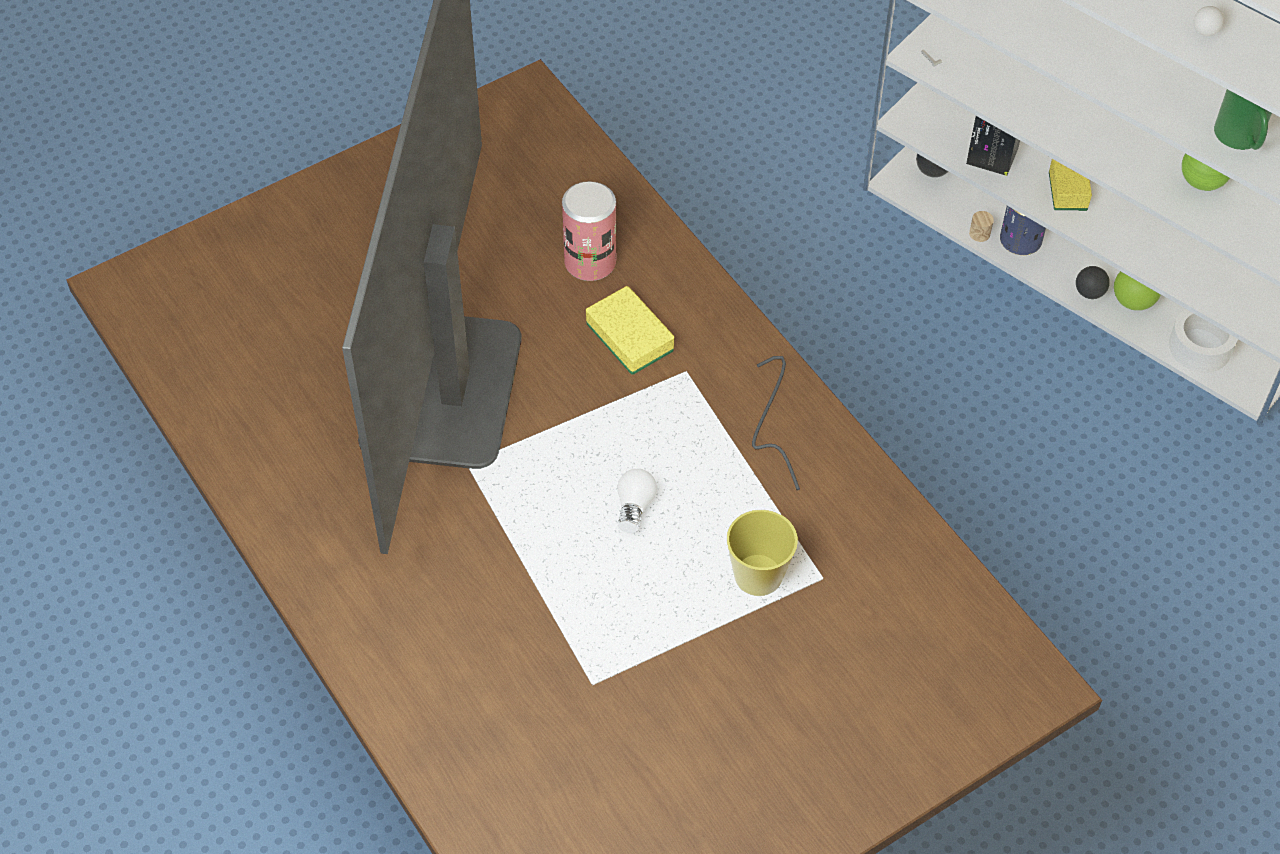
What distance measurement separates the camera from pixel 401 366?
7.369ft

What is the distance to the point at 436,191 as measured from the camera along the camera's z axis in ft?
7.686

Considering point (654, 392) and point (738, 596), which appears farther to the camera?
point (654, 392)

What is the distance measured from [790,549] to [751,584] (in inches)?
2.33

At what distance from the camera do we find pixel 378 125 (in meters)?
3.795

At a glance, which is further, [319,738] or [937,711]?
[319,738]

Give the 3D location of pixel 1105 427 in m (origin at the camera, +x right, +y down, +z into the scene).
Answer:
(0.763, 0.001, 3.422)

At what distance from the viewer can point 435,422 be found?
2.508 metres

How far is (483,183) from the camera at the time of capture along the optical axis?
2.741 metres

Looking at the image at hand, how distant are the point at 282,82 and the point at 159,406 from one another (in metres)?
1.457

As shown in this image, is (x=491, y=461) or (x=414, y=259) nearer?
(x=414, y=259)

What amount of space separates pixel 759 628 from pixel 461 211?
62.4 centimetres

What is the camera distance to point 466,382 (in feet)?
8.328

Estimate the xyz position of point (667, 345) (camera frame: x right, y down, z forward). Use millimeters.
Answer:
(34, -100, 2565)

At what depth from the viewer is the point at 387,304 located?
2132 millimetres

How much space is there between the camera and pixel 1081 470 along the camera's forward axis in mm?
3373

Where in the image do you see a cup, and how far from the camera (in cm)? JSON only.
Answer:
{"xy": [760, 550], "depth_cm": 240.5}

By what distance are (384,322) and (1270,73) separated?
151.1 centimetres
